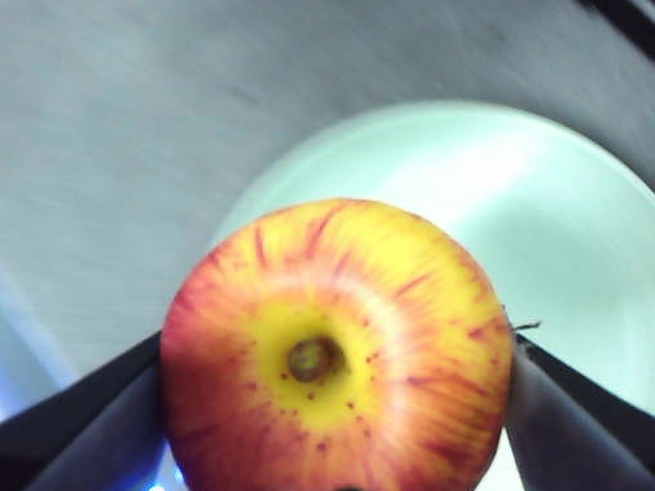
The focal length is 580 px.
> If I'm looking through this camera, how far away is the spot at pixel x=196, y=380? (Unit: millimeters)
107 millimeters.
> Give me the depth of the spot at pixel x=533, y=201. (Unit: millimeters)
242 millimeters.
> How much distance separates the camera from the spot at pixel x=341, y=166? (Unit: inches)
10 inches.
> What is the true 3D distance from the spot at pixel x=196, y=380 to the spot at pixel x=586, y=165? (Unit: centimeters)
18 centimeters.
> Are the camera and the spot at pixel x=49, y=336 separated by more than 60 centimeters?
No.
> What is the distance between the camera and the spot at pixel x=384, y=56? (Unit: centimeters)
27 centimeters.
